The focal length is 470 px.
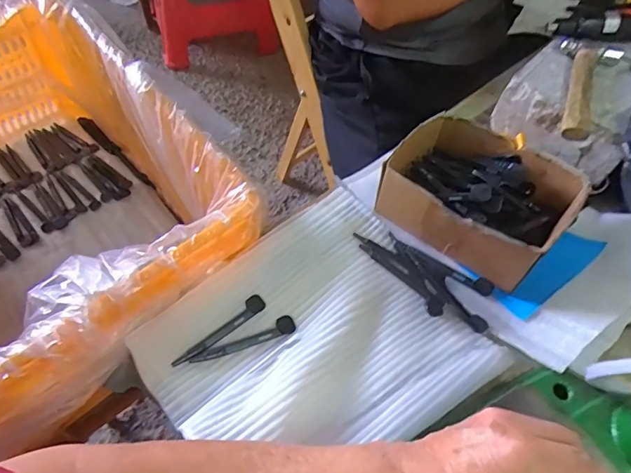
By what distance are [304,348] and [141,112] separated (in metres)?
0.338

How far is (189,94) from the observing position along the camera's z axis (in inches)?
23.97

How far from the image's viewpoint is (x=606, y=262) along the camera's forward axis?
1.496 ft

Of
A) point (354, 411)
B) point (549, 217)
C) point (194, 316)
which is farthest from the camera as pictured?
point (549, 217)

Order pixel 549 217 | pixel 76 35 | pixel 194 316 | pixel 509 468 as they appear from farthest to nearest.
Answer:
pixel 76 35
pixel 549 217
pixel 194 316
pixel 509 468

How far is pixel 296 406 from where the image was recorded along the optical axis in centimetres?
35.7

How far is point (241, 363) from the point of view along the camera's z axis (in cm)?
39.6

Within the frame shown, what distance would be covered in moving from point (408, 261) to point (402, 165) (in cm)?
10.5

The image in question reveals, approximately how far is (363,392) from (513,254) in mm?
172

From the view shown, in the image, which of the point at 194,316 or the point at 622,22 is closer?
the point at 194,316

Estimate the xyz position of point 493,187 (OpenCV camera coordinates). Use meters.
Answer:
(0.167, -0.047, 0.458)

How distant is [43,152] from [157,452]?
63.1 centimetres

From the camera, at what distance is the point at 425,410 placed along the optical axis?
37.8cm

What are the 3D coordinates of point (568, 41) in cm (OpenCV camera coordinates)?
(28.0, -21.8, 54.5)

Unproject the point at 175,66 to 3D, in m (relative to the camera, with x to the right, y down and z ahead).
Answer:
(-0.408, -0.494, 1.330)

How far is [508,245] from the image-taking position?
0.409 metres

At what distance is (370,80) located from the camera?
0.715 meters

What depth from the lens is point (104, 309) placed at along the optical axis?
38.1 centimetres

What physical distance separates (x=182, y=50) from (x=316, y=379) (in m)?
1.192

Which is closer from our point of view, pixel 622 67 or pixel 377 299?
pixel 377 299

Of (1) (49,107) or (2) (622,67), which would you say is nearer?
(2) (622,67)

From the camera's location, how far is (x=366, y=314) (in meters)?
0.429

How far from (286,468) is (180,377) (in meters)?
0.149
